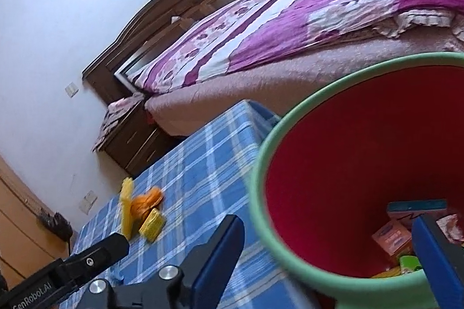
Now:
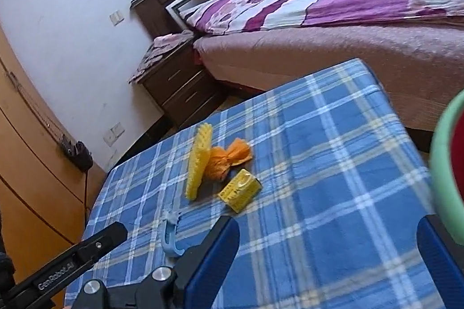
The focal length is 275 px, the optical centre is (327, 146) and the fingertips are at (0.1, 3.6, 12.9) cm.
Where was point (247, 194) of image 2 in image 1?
[156, 226]
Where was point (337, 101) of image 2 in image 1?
[220, 142]
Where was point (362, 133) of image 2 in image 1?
[229, 165]
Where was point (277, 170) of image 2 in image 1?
[176, 205]
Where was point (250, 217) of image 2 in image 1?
[158, 243]
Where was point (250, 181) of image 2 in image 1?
[156, 216]
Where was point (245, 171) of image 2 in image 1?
[155, 210]
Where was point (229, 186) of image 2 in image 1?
[145, 223]
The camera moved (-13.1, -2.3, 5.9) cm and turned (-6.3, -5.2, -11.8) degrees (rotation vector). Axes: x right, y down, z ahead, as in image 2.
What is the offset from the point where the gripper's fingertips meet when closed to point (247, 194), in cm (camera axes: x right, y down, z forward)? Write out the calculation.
In image 1: (156, 226)
Lens distortion: too large to triangulate
Depth by eye ≈ 27.2 cm
Right of the camera ≈ -8.2 cm
Down from the camera ≈ 4.9 cm
From the fingertips = (right, down, depth) − fingertips = (-8.2, 4.9, 27.2) − (0.1, 3.6, 12.9) = (-8.3, 1.3, 14.3) cm
If I closed now, would that point be between the fingertips? no
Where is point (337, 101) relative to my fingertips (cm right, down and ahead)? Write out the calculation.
In image 1: (220, 142)
Lens distortion: too large to triangulate
Depth by eye ≈ 34.7 cm
Right of the camera = (x − centre x) × depth / focal length = (337 − 327) × 34.7 / 275 = 1.3 cm
Down from the camera = (y − centre y) × depth / focal length = (101 − 146) × 34.7 / 275 = -5.7 cm
From the fingertips = (right, down, depth) − fingertips = (1.3, -5.7, 34.7) − (0.1, 3.6, 12.9) = (1.2, -9.3, 21.8) cm
If I closed now, would that point be between the fingertips? no
